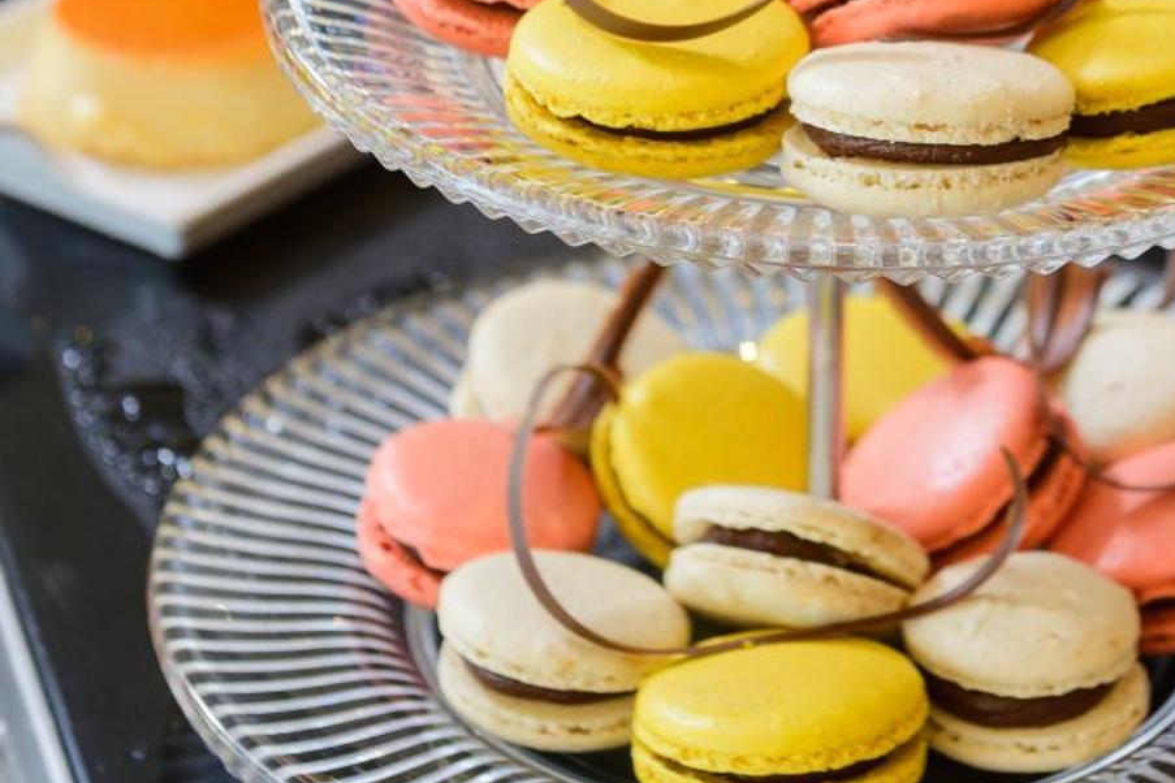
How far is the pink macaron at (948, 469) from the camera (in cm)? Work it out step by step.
Edge pixels: (1031, 368), (886, 523)
Physical size ~ 3.4 cm
Size in the image = sqrt((1031 - 886)**2 + (523 - 368)**2) = 212 px
Focal length ~ 6020 px
Distance = focal length * physical size / size in the image = 6020 * 3.4 / 212 = 96.5 cm
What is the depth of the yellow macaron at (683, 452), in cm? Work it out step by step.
Edge pixels: (602, 502), (801, 396)
Physical size ~ 3.7 cm
Size in the image = sqrt((801 - 602)**2 + (502 - 396)**2) = 225 px
Distance = focal length * physical size / size in the image = 6020 * 3.7 / 225 = 99.0 cm
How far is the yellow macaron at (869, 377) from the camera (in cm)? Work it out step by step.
Edge pixels: (784, 316), (882, 416)
Physical size ~ 2.4 cm
Size in the image = sqrt((882 - 784)**2 + (416 - 316)**2) = 140 px
Distance = focal length * physical size / size in the image = 6020 * 2.4 / 140 = 103.2 cm
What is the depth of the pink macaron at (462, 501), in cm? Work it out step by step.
Edge pixels: (357, 514), (599, 514)
Physical size ~ 3.9 cm
Size in the image = 599 - 357 = 242 px
Distance = focal length * physical size / size in the image = 6020 * 3.9 / 242 = 97.0 cm
